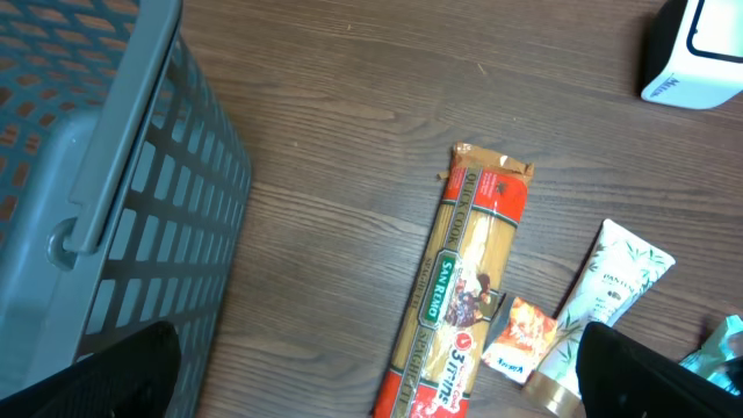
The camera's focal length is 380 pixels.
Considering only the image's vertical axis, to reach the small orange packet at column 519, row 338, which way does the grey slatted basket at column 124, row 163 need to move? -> down
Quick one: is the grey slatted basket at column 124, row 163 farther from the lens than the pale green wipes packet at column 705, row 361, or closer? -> closer
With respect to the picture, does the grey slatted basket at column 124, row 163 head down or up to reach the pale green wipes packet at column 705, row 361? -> down
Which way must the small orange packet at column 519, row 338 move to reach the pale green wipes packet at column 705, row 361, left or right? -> right
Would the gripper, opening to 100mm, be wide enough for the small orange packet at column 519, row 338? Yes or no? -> yes
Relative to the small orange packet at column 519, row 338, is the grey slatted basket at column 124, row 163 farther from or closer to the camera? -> closer
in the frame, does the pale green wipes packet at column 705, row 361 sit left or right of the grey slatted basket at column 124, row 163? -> right
